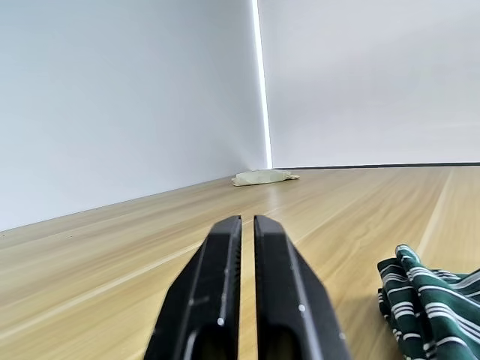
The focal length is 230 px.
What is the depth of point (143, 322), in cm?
20.3
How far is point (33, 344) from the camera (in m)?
0.184
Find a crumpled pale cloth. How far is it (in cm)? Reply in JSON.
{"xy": [262, 178], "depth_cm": 75.5}
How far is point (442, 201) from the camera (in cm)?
39.7
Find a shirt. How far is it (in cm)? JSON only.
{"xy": [431, 301], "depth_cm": 12.7}
